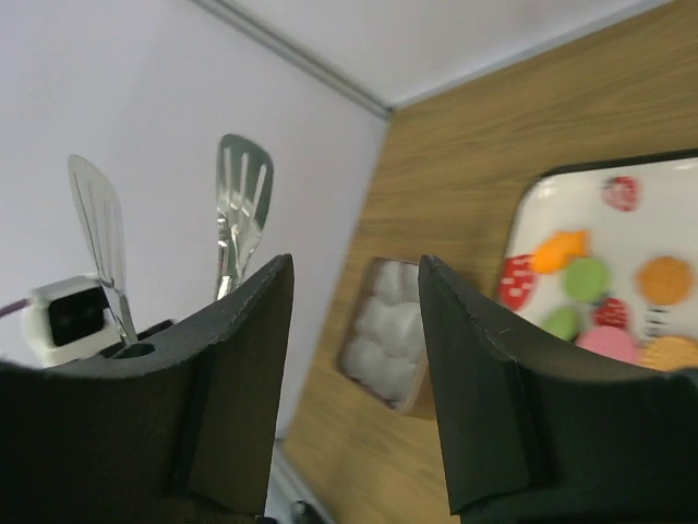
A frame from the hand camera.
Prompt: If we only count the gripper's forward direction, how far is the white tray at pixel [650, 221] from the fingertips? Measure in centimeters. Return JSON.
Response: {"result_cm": 19.8}

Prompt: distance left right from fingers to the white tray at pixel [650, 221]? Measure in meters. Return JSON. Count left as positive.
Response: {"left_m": -0.278}

